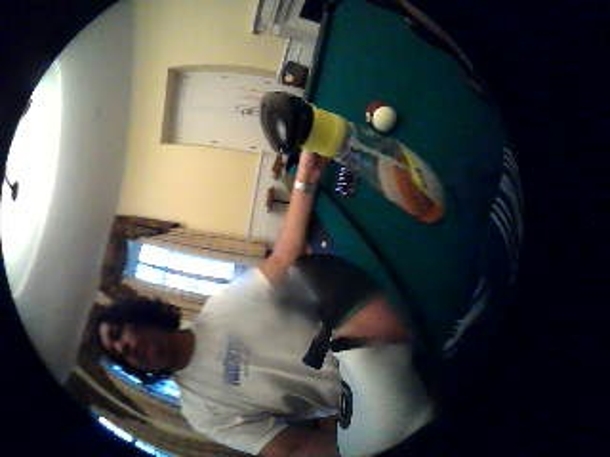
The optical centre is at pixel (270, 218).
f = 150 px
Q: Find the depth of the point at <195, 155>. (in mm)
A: 2324 mm
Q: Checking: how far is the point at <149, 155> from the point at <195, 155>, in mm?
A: 965 mm
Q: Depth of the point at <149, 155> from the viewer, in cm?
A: 213.5 cm
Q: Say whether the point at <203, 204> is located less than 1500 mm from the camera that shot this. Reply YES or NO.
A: NO
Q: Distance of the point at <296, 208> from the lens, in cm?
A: 39.2 cm
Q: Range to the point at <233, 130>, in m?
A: 2.441 m
